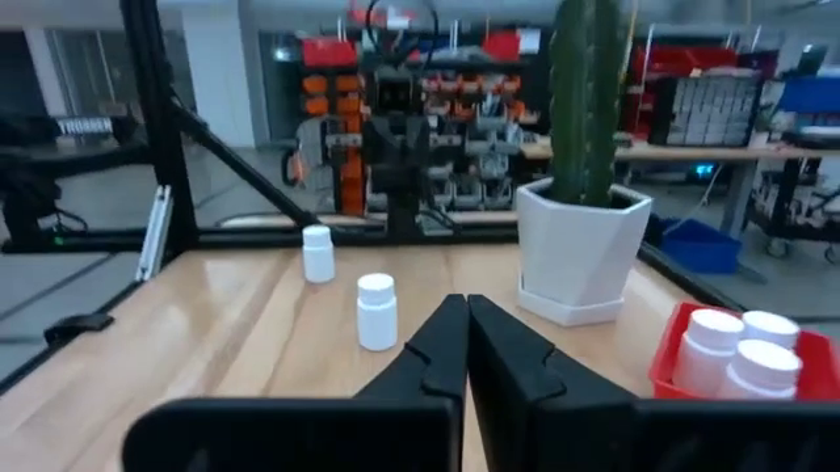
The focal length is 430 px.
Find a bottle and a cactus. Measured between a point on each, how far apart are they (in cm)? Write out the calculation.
Bottle: pixel (377, 299), depth ~ 41.1 cm
Cactus: pixel (587, 39), depth ~ 40.0 cm
Difference across the image ~ 31.7 cm
Depth difference = 41.1 - 40.0 = 1.1 cm
Straight-line distance = sqrt(difference across the image**2 + depth difference**2) = sqrt(31.7**2 + 1.1**2) = 31.7 cm
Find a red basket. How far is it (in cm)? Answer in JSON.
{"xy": [818, 387], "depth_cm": 33.0}
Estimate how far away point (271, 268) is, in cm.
61.9
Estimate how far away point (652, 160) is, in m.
2.307
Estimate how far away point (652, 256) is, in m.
0.624
